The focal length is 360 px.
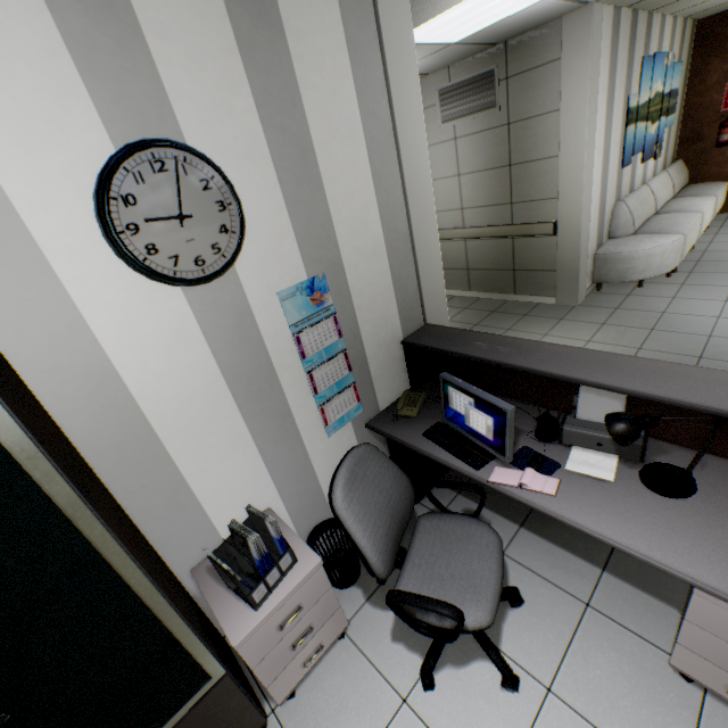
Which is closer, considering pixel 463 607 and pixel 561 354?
pixel 463 607

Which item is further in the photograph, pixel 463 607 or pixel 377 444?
pixel 377 444

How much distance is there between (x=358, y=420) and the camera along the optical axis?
2654 millimetres

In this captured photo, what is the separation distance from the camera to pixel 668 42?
5.61 m

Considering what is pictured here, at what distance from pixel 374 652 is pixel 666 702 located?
1371 millimetres

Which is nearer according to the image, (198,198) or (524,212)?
(198,198)

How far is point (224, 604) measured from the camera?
1769mm

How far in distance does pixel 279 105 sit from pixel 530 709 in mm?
3151

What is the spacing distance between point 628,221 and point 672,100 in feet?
10.0

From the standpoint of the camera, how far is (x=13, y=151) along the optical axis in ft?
4.03

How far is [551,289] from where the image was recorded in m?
5.38

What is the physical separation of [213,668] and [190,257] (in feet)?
5.80

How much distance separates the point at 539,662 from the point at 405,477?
1145mm

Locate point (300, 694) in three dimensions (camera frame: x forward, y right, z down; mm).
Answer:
(1970, -342, 1788)

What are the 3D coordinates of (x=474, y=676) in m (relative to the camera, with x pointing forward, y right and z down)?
(1.87, 0.57, 1.61)

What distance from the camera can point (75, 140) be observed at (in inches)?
52.2

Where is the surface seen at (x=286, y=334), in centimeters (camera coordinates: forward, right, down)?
(209, -45, -17)

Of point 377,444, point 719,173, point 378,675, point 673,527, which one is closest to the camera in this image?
point 673,527

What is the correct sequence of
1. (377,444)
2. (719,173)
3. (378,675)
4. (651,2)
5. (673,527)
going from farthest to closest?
(719,173) > (651,2) > (377,444) > (378,675) > (673,527)

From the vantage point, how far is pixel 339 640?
7.06ft

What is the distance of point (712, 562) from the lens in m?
1.39

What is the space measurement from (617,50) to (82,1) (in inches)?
224

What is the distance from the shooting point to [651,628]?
6.17ft
